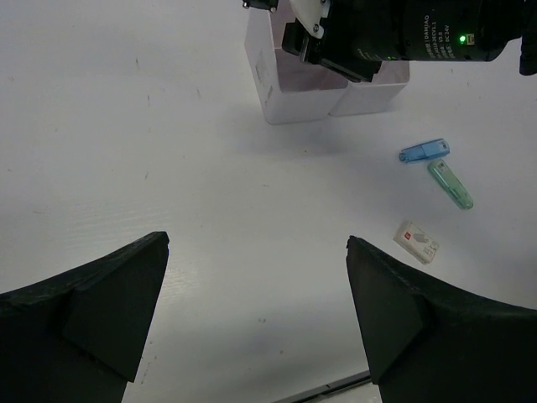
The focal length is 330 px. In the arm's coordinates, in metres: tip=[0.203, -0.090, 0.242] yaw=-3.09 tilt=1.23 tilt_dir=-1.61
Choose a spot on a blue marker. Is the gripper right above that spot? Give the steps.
Blue marker: at (424, 151)
Where the gripper would land: (211, 287)
Offset right in the image ≈ 0.292 m
Offset up in the image ≈ 0.200 m
Image right, in the arm's axes = (cos(yaw), sin(yaw)) = (cos(-3.09), sin(-3.09)) = (-0.999, -0.052)
Image up, in the arm's axes = (-sin(yaw), cos(yaw)) = (0.052, -0.999)
Move = offset right * image right + offset up * image up = 0.292 * (-0.999, -0.052) + 0.200 * (0.052, -0.999) = (-0.281, -0.215) m
Target = tip + move = (0.203, -0.090) + (-0.281, -0.215) = (-0.078, -0.305) m
Length of the move = sqrt((-0.281)^2 + (-0.215)^2) = 0.354 m
Lined up (within 0.02 m)? 0.354 >= 0.02, so no
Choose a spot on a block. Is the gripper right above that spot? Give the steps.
Block: at (416, 243)
Where the gripper would land: (211, 287)
Offset right in the image ≈ 0.258 m
Offset up in the image ≈ 0.063 m
Image right, in the arm's axes = (cos(yaw), sin(yaw)) = (cos(-3.09), sin(-3.09)) = (-0.999, -0.052)
Image up, in the arm's axes = (-sin(yaw), cos(yaw)) = (0.052, -0.999)
Move = offset right * image right + offset up * image up = 0.258 * (-0.999, -0.052) + 0.063 * (0.052, -0.999) = (-0.254, -0.076) m
Target = tip + move = (0.203, -0.090) + (-0.254, -0.076) = (-0.051, -0.166) m
Length of the move = sqrt((-0.254)^2 + (-0.076)^2) = 0.265 m
Lined up (within 0.02 m)? 0.265 >= 0.02, so no
